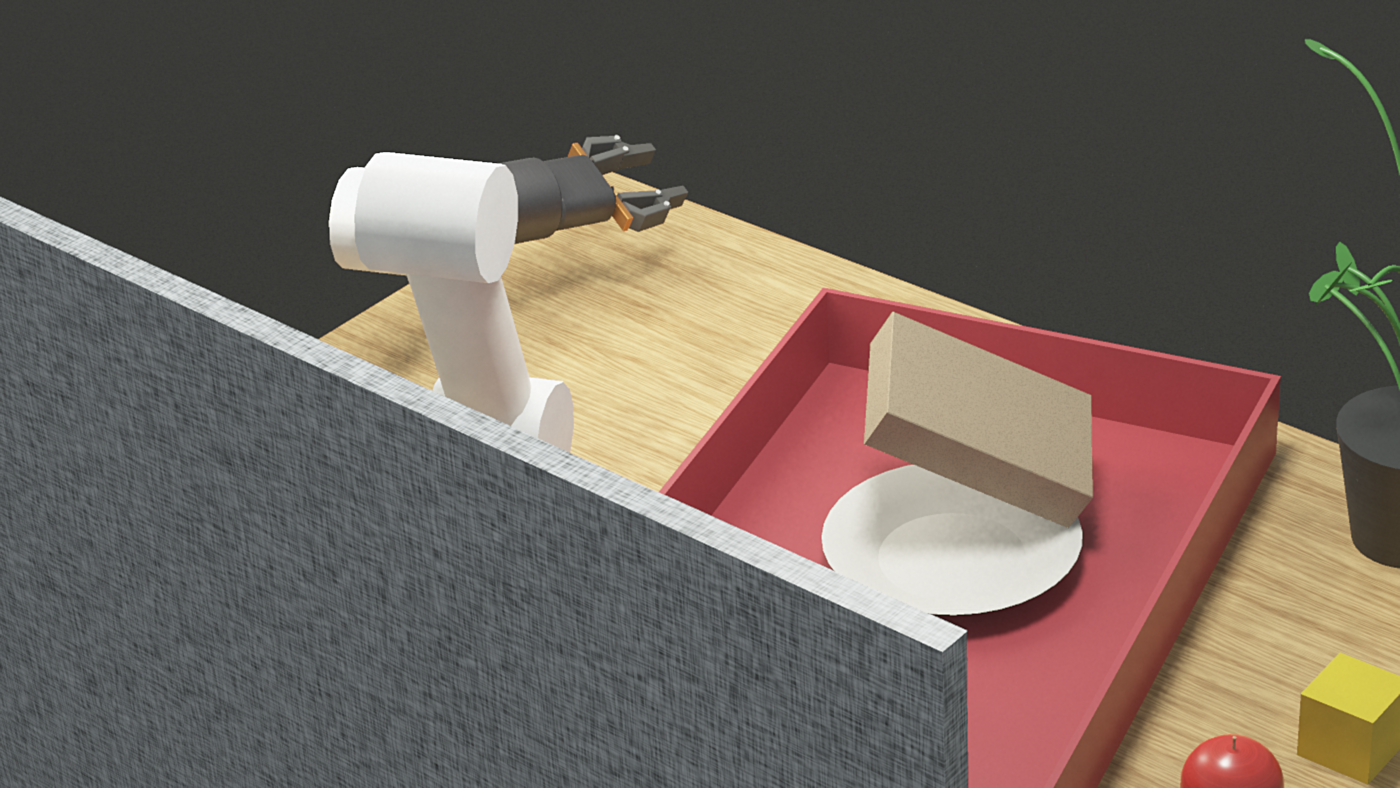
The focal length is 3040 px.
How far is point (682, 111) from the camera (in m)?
4.529
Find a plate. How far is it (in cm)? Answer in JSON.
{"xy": [944, 544], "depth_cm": 239.2}
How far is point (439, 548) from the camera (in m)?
1.723
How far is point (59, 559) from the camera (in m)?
2.034
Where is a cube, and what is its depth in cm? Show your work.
Pixel: (1350, 718)
Endpoints: (1331, 769), (1372, 665)
Apparent size = sqrt((1372 - 1331)**2 + (769 - 665)**2) = 112 px
Real size ~ 7.9 cm
Depth = focal length * real size / apparent size = 3040 * 7.9 / 112 = 214.4 cm
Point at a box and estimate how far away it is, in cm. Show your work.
Pixel: (979, 420)
Endpoints: (869, 374), (1091, 467)
Apparent size = sqrt((1091 - 869)**2 + (467 - 374)**2) = 241 px
Real size ~ 18.8 cm
Depth = focal length * real size / apparent size = 3040 * 18.8 / 241 = 237.1 cm
